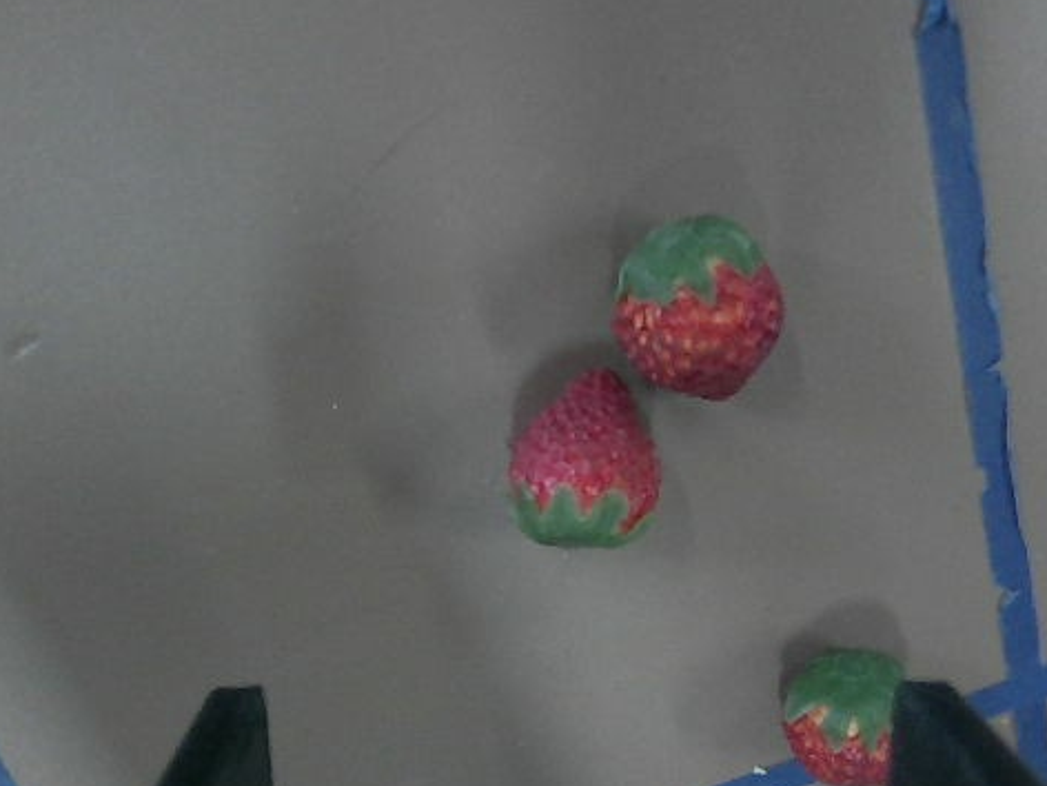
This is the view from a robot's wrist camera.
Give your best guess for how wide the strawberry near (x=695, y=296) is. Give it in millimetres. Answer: 32mm
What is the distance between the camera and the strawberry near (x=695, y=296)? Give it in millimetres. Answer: 186mm
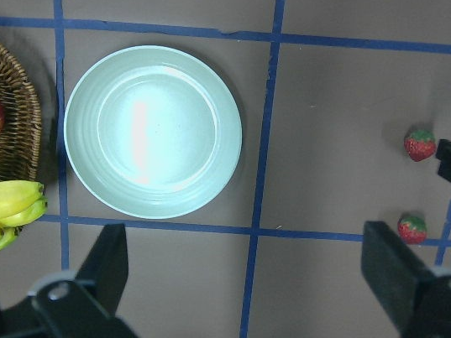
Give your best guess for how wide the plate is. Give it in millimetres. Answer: 196mm
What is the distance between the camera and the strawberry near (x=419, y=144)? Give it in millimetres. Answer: 434mm
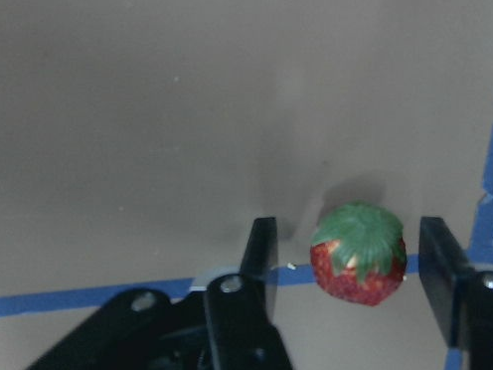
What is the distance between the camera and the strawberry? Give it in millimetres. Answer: 140mm
